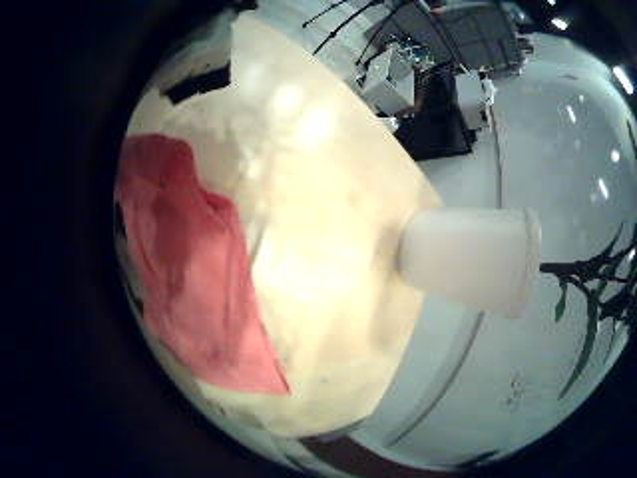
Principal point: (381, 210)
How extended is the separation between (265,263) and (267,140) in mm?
114

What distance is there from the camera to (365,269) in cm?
20.2

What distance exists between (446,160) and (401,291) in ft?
3.403

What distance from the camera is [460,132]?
0.797 meters

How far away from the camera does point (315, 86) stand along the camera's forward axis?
0.132 metres

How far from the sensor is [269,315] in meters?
0.107

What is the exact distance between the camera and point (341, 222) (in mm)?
172

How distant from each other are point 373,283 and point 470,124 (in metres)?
0.992

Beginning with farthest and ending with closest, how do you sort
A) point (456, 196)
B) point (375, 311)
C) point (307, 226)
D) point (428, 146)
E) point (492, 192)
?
point (428, 146) > point (456, 196) > point (492, 192) > point (375, 311) > point (307, 226)

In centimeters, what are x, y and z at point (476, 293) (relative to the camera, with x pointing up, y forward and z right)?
(-11.3, 16.5, 12.9)

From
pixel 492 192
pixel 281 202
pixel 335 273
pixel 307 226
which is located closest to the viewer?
pixel 281 202

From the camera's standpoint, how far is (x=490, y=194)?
2.495 feet

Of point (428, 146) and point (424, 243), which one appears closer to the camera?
point (424, 243)

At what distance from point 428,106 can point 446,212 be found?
92.7 centimetres

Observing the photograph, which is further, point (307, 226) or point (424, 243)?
point (424, 243)

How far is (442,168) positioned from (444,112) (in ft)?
1.390

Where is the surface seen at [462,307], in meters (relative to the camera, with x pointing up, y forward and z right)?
(-0.489, 0.610, 0.406)

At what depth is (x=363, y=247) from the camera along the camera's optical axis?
0.651 ft

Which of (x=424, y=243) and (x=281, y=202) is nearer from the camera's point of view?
(x=281, y=202)

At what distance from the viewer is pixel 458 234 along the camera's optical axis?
0.649ft

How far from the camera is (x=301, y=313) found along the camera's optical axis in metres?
0.133

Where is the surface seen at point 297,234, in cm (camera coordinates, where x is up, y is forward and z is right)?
(-2.3, 13.5, -8.4)

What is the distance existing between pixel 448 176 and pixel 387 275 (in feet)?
3.096
